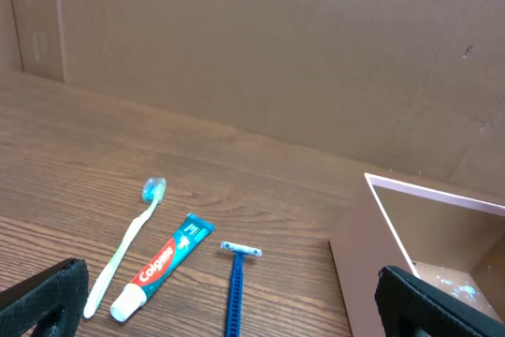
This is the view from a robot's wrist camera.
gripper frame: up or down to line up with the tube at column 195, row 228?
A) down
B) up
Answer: A
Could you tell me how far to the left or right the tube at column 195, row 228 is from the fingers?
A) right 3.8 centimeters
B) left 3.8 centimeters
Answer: B
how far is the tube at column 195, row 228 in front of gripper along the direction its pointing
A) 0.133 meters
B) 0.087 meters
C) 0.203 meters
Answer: C
